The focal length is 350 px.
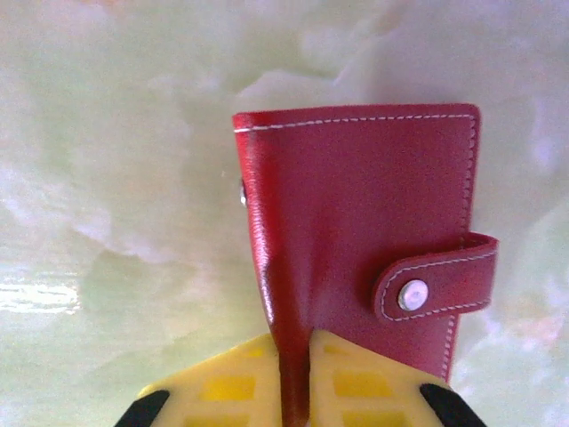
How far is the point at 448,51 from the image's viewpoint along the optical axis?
0.325 feet

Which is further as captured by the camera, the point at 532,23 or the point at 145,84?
the point at 532,23

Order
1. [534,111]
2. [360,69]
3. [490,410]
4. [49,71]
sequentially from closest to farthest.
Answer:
[49,71] < [360,69] < [534,111] < [490,410]

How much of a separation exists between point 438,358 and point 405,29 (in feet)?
0.342

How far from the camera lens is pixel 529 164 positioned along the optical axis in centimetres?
12.0

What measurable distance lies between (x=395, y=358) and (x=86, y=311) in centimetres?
9.1

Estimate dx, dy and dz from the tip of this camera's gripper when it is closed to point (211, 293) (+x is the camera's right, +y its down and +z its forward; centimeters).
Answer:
(-2.3, -1.5, 0.2)

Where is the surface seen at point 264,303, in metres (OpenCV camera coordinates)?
(-0.006, 0.022, 0.086)

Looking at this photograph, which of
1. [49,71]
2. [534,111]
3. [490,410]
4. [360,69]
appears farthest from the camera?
[490,410]

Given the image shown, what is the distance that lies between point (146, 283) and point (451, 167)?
0.294ft

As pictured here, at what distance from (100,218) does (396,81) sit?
0.085 m

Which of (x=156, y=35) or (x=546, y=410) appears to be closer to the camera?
(x=156, y=35)

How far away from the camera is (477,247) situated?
104mm

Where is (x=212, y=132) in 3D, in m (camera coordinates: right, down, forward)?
(-0.018, -0.020, 0.085)

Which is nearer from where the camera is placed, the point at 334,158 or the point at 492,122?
the point at 334,158

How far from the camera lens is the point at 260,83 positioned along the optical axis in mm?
85

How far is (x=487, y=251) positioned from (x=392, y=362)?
0.178 ft

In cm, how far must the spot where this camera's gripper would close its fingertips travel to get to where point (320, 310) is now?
1.3

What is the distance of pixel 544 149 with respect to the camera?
120 millimetres

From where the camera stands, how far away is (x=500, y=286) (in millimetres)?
131

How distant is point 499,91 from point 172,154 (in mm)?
101

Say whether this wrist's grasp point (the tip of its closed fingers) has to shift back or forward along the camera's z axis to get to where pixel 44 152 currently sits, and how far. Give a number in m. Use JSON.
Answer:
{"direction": "back", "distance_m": 0.018}

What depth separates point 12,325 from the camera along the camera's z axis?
0.082 m

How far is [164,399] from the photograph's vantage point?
6.1cm

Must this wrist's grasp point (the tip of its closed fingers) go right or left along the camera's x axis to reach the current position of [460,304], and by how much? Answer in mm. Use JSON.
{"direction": "right", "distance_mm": 52}

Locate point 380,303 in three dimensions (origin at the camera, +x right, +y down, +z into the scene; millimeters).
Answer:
(26, 25, 96)

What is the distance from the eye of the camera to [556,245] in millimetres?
135
